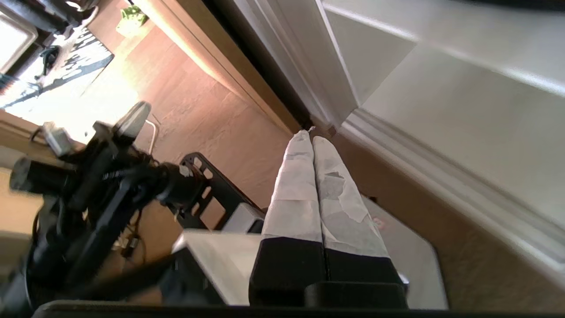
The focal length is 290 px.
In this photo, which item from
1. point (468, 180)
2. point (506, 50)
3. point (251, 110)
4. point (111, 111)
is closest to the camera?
point (506, 50)

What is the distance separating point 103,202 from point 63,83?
2954 mm

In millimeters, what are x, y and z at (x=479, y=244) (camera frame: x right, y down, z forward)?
(559, 241, 804)

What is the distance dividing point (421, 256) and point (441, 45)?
0.441m

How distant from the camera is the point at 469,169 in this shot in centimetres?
82.1

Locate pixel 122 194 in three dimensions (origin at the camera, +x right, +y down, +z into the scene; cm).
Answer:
(-29.4, 6.2, 51.7)

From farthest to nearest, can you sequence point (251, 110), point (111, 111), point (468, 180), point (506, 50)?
1. point (111, 111)
2. point (251, 110)
3. point (468, 180)
4. point (506, 50)

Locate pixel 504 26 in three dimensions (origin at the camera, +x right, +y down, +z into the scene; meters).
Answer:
(0.342, -0.207, 0.436)

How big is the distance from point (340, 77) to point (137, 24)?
7.408 feet

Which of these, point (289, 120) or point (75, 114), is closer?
point (289, 120)

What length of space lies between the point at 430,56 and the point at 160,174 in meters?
0.892

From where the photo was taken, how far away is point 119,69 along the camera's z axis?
2326 mm

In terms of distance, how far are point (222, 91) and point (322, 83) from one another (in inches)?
33.34

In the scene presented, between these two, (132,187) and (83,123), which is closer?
(132,187)

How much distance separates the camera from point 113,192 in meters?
0.524

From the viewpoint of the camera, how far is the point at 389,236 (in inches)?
26.45

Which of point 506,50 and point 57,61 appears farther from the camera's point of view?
point 57,61

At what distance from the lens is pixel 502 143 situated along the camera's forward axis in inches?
30.38

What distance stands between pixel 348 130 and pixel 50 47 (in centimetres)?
341.6

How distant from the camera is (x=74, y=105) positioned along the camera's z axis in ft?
8.340

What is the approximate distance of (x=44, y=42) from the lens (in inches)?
114.28

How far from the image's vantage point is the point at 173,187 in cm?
61.3

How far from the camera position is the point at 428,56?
937mm
